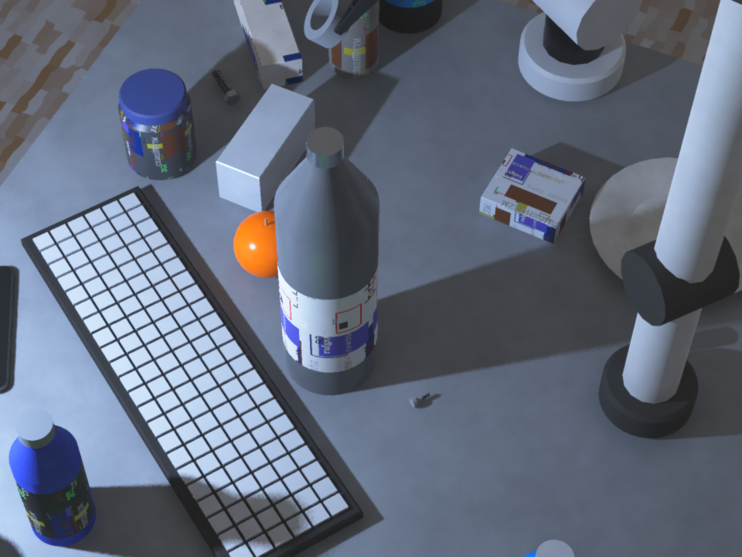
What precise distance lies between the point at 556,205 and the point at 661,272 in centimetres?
31.2

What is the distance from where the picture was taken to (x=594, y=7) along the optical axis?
1620 mm

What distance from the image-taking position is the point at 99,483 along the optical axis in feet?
4.783

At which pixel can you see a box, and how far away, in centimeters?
(265, 148), 161.6 centimeters

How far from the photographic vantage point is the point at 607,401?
4.866 feet

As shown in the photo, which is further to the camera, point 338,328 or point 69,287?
point 69,287

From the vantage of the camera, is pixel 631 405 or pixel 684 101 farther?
pixel 684 101

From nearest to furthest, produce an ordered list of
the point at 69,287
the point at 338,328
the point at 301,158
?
1. the point at 338,328
2. the point at 69,287
3. the point at 301,158

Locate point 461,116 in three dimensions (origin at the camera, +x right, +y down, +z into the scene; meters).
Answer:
(0.096, -0.171, 1.717)

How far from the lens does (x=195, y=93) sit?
1.734 metres

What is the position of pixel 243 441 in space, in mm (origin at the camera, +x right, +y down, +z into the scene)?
(-115, 147, 1465)

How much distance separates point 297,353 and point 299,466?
0.103 metres

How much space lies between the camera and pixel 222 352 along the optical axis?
1.523 m

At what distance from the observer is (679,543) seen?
4.681 feet

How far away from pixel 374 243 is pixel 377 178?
1.017ft

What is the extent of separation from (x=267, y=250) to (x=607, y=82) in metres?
0.429

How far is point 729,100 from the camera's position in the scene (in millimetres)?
1137

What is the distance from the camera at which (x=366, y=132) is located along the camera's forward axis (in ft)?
5.588
